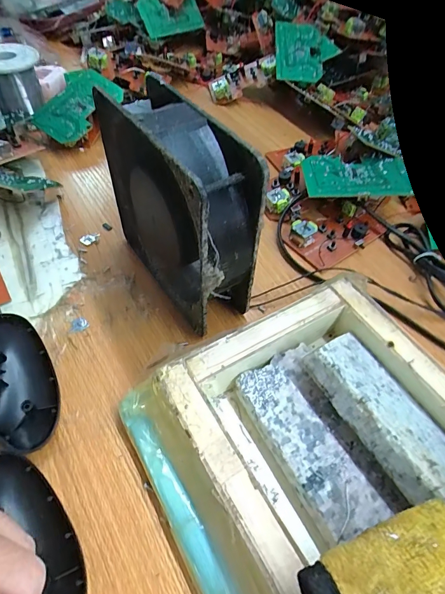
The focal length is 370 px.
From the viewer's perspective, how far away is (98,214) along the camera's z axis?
32.3 centimetres

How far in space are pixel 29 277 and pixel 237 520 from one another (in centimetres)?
21.9

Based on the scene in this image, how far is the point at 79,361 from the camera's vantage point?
23.5cm

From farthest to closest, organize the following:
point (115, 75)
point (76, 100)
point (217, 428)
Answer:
point (115, 75)
point (76, 100)
point (217, 428)

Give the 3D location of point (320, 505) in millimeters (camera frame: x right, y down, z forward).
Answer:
(45, 96, 168)

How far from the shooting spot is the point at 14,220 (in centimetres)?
30.7

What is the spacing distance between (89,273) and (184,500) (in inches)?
6.91

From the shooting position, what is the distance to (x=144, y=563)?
0.568ft

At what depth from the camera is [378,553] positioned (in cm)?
12.3

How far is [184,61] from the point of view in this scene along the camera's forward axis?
512mm

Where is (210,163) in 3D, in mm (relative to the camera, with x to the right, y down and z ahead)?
(-6, -67, 185)

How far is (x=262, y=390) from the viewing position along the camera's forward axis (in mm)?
201

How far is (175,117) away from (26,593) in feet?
0.68

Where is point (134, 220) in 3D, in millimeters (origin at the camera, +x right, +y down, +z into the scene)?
(-66, -57, 274)

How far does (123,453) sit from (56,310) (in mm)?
111

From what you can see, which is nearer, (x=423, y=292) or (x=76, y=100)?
(x=423, y=292)

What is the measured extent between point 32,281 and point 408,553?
266 mm

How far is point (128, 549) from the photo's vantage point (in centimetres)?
17.7

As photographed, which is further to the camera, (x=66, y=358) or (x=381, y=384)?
(x=66, y=358)

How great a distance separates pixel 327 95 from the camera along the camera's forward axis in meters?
0.43

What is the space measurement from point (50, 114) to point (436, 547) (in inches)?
17.25

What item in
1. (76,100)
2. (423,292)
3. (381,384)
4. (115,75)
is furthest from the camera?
(115,75)

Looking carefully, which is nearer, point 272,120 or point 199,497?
point 199,497
